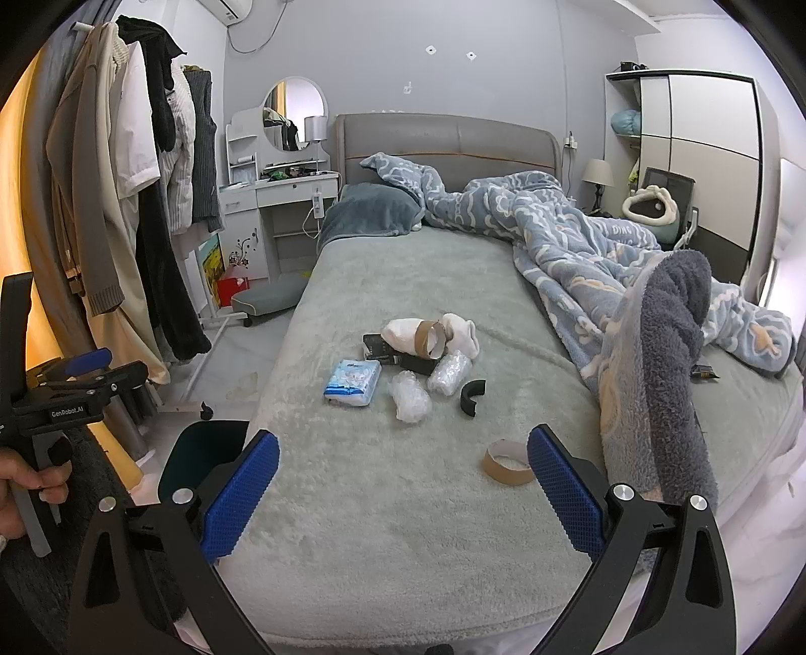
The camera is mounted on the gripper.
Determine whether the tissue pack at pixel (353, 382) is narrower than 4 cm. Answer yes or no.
No

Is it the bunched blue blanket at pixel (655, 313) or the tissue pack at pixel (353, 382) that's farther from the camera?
The tissue pack is more distant.

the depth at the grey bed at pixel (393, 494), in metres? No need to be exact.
Depth: 0.26 m.

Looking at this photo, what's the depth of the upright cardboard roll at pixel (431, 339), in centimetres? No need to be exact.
Depth: 40 cm.

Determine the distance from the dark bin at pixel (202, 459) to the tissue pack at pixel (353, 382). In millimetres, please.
Approximately 465 mm.

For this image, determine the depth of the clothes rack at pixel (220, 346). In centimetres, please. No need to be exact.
It's about 129 cm away.

